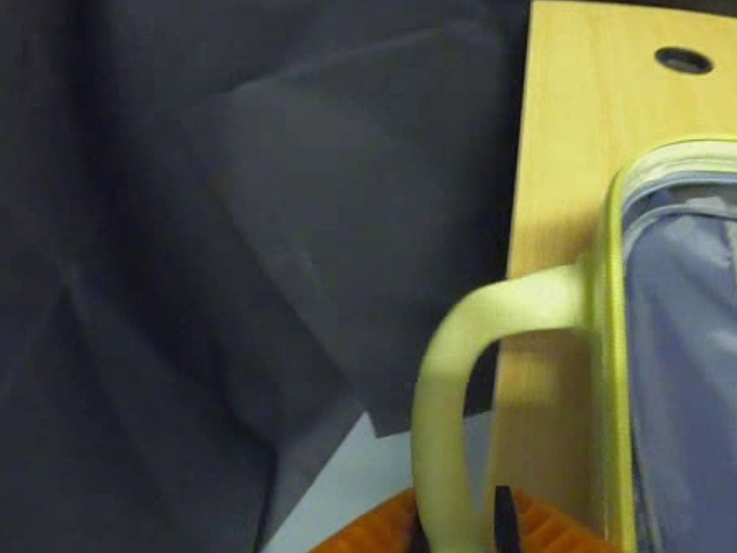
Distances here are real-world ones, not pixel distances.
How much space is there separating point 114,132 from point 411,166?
14.09 inches

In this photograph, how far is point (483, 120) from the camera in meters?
0.600

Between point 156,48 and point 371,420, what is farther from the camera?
point 371,420

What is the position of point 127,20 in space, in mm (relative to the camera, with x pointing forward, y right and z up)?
(456, -271, 300)

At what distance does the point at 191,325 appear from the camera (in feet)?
2.275

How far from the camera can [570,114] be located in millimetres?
320

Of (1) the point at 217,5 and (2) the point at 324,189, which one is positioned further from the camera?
(2) the point at 324,189

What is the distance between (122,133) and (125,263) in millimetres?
168

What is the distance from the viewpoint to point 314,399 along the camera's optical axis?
2.796ft

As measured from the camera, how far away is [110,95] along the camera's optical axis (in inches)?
19.49

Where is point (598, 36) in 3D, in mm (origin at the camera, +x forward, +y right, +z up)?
(387, 193, 244)

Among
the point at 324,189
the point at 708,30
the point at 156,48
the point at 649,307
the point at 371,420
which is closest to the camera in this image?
the point at 649,307

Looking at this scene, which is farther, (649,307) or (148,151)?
(148,151)

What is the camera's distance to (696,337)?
0.190 m

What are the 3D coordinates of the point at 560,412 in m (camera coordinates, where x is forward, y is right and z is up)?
(0.196, 0.076, -0.064)

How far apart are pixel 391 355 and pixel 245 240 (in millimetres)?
323

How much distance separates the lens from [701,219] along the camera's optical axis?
218mm

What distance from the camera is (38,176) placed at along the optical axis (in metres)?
0.443

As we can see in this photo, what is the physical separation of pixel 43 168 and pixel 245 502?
2.228ft

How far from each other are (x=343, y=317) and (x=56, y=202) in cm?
44.3

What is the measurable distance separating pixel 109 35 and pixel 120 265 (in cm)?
29.2

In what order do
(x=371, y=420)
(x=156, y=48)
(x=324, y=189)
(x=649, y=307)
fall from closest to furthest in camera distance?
1. (x=649, y=307)
2. (x=156, y=48)
3. (x=324, y=189)
4. (x=371, y=420)

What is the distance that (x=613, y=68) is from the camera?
13.83 inches
